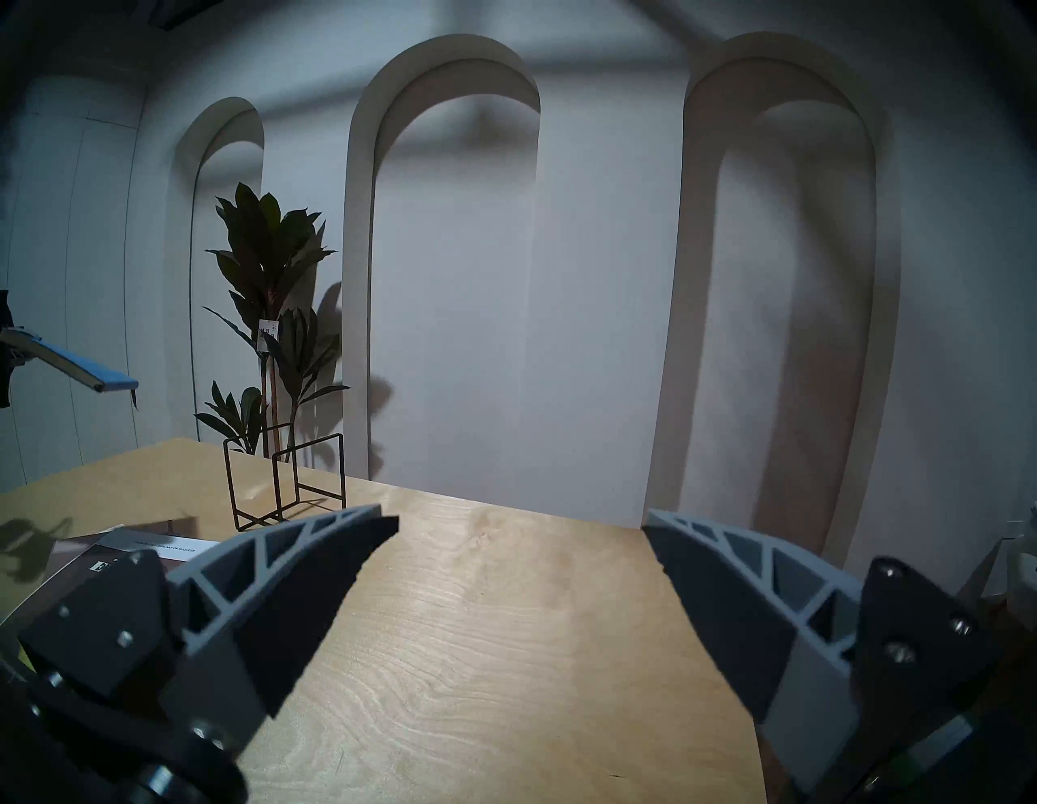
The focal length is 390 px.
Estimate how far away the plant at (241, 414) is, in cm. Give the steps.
Physical size ≈ 23.5 cm
Edge pixels: (212, 398), (262, 426)
Apparent size = √((262 − 212)² + (426 − 398)²) = 57 px
Distance from the camera = focal length × physical size ÷ apparent size = 390 × 23.5 ÷ 57 = 160.8 cm
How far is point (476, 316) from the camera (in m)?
1.665
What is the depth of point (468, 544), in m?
0.562
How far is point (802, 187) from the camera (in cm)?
127.0
